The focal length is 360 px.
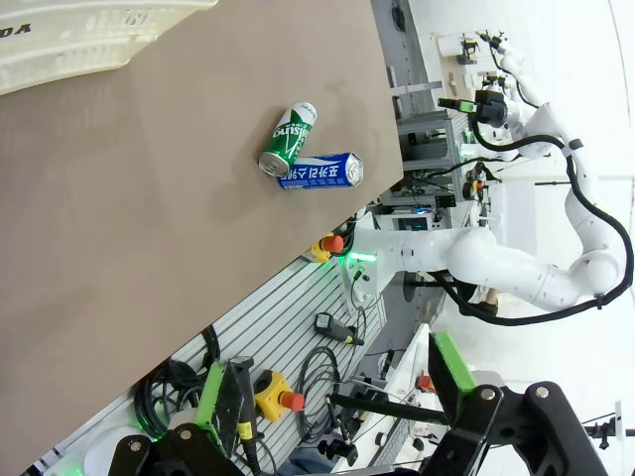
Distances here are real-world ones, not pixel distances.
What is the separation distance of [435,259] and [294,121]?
541 millimetres

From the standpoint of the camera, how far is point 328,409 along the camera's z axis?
94.1 cm

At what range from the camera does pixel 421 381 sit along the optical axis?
4.133ft

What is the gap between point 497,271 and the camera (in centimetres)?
75.7

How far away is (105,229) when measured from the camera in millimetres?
337

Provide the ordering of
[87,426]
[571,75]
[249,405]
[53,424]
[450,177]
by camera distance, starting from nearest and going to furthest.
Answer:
[53,424], [87,426], [249,405], [450,177], [571,75]

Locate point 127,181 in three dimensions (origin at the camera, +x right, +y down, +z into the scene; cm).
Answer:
(-22.0, -8.4, 35.4)

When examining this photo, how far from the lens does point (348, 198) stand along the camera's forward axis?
775 millimetres

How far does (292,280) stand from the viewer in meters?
0.819

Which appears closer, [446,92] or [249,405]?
[249,405]

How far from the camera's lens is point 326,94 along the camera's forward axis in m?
0.678

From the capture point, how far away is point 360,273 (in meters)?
1.004

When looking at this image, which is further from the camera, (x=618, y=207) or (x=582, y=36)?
(x=618, y=207)

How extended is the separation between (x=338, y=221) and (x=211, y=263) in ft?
1.111

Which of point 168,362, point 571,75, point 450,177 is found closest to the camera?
point 168,362

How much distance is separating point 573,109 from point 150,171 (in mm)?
4106

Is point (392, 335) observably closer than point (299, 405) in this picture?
No

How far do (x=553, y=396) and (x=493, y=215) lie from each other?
9.000ft

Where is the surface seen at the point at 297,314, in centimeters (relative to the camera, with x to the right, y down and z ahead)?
(-6.5, 13.8, 83.9)

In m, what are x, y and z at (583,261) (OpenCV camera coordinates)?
(0.611, 0.011, 0.692)

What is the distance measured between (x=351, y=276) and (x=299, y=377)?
12.79 inches

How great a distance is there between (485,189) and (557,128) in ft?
6.632

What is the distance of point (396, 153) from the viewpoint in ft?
3.278
